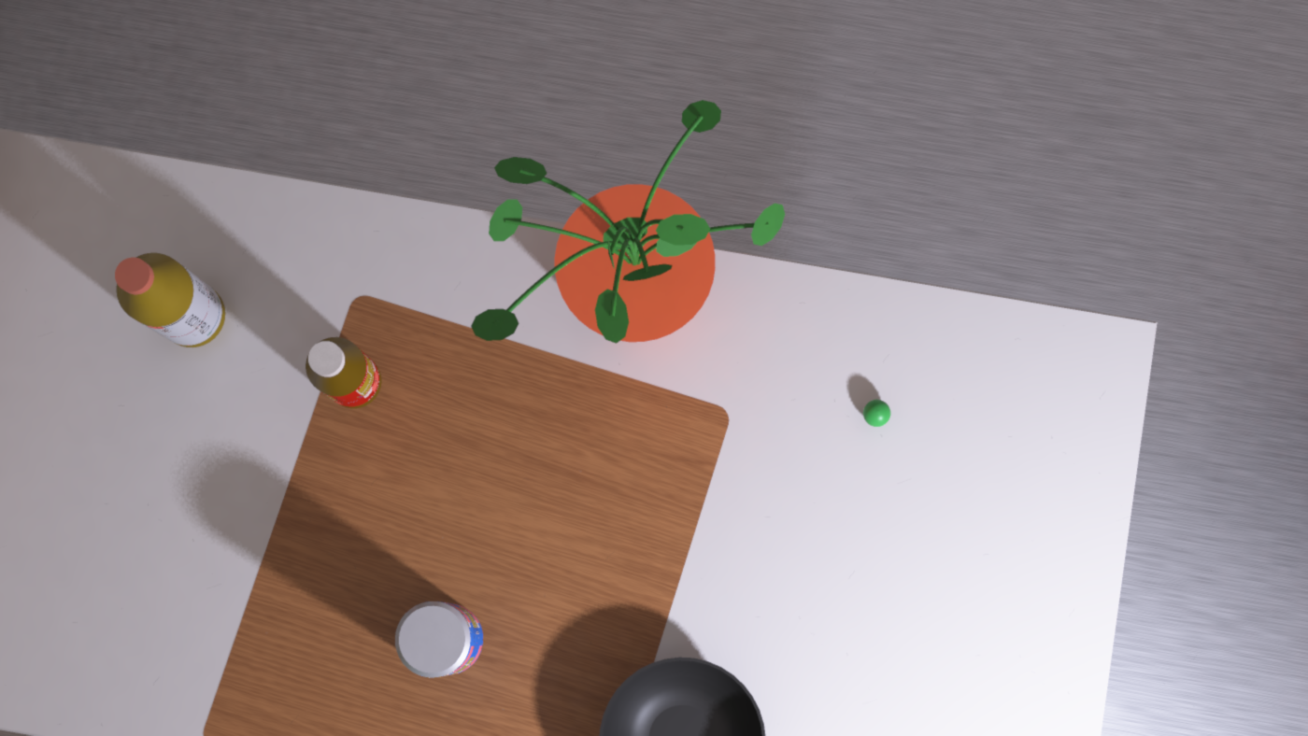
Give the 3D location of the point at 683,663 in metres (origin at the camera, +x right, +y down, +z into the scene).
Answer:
(0.027, 0.270, 1.698)

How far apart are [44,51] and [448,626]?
1.37 m

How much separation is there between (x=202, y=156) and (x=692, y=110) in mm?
1329

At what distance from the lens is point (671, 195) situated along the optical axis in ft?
5.48

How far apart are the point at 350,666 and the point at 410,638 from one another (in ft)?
0.47

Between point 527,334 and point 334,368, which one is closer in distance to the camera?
point 334,368

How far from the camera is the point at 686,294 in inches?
65.30

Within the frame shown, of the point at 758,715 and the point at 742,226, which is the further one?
the point at 758,715

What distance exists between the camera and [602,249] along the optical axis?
166.5cm

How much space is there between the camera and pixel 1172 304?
2546 millimetres

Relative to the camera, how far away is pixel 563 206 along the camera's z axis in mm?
2573

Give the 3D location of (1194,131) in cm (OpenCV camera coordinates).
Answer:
(74.9, -32.8, 258.0)

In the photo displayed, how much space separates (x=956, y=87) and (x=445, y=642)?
1303 mm

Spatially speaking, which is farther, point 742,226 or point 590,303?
point 590,303

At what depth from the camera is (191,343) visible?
5.783ft

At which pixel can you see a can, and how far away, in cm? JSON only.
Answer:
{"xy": [438, 639], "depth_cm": 162.4}

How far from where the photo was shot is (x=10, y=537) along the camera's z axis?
5.782ft

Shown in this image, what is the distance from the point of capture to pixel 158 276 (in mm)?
1617
